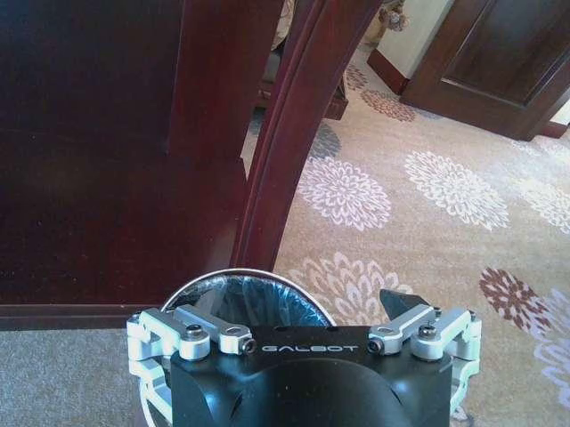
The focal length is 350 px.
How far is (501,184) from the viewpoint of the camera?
1.440 meters

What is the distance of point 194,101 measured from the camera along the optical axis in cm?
73.7

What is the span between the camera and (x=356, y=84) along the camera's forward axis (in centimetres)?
173.4

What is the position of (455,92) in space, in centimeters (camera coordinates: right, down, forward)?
(86.6, -61.7, 172.9)

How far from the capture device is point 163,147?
788 millimetres

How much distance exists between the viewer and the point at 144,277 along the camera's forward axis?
0.566 m

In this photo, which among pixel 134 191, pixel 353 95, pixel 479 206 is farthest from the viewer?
pixel 353 95

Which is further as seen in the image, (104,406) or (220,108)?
(220,108)

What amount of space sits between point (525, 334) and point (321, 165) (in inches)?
27.88

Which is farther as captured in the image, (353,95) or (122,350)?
(353,95)

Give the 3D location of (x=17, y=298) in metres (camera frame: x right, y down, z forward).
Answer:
(-0.373, 0.117, 0.485)

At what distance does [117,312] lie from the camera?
529mm

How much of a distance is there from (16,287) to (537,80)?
87.11 inches

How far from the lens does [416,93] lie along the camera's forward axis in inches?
68.23

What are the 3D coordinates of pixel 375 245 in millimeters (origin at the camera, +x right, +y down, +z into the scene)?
(245, 80, 915)

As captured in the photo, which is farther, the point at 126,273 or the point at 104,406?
the point at 126,273

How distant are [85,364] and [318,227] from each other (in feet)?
1.893

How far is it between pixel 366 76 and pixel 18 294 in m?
1.830

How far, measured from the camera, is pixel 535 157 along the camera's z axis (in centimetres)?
180.9

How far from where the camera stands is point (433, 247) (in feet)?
3.240

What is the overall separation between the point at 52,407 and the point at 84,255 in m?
0.216

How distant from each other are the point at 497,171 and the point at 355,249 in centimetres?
103.2

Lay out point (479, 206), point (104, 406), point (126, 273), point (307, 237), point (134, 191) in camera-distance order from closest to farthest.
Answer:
point (104, 406), point (126, 273), point (134, 191), point (307, 237), point (479, 206)
